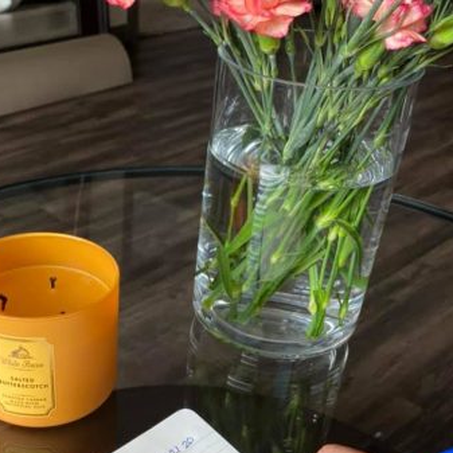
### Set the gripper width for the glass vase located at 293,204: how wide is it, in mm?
117 mm.

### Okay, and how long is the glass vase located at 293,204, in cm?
18.0 cm.

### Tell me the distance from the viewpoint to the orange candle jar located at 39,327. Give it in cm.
68.9 cm.

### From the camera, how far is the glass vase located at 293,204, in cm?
73.0 cm.

